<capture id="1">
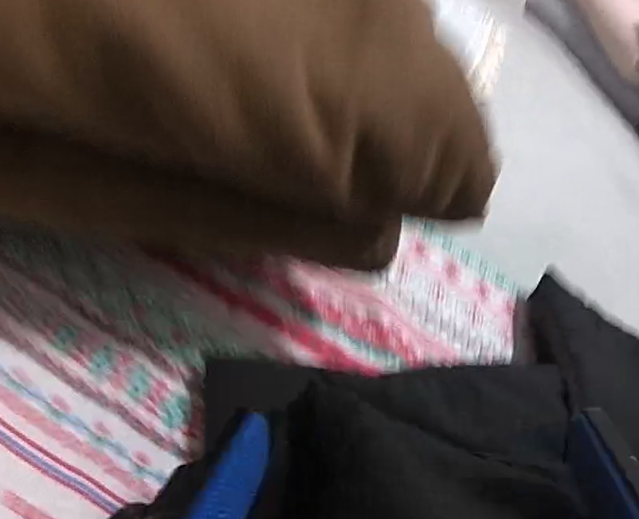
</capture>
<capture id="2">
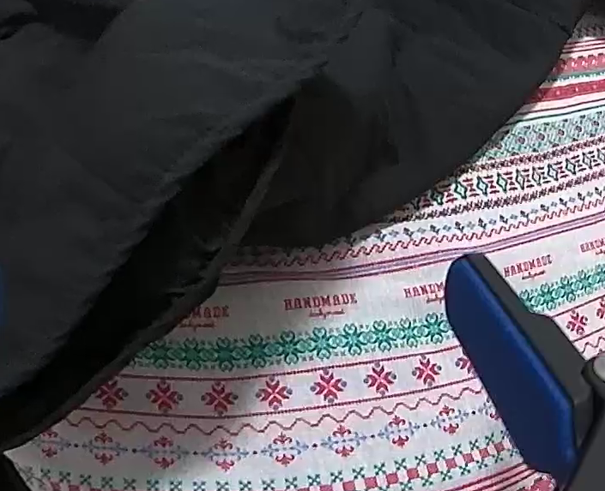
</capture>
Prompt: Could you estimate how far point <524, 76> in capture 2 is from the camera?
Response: around 37 cm

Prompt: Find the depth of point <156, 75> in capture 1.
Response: around 10 cm

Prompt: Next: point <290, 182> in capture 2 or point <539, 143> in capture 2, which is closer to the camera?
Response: point <290, 182> in capture 2

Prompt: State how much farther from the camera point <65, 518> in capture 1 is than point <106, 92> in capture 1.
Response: around 4 cm

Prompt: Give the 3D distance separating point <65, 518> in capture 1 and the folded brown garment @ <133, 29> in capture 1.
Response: around 15 cm

